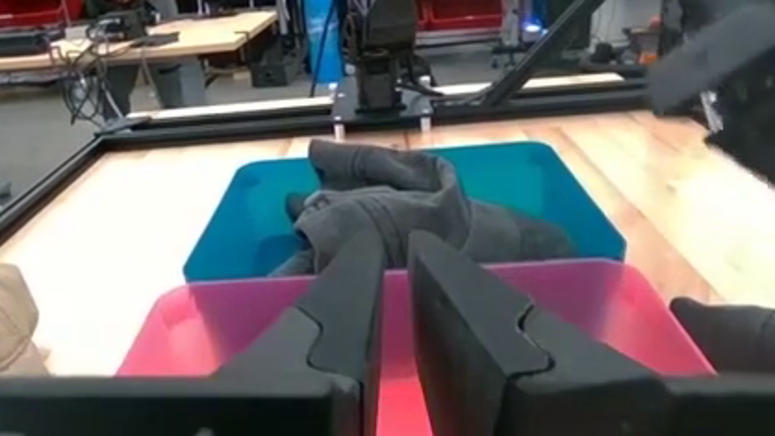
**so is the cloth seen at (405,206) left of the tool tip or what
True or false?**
False

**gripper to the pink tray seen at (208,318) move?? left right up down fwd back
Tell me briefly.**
Move the gripper 89mm to the left, 151mm down and 199mm forward.

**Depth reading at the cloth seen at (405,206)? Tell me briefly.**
378mm or so.

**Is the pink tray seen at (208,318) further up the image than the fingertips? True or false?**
False.

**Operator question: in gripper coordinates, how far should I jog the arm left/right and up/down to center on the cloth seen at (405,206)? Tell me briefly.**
You'd move 28mm to the right and 102mm down.

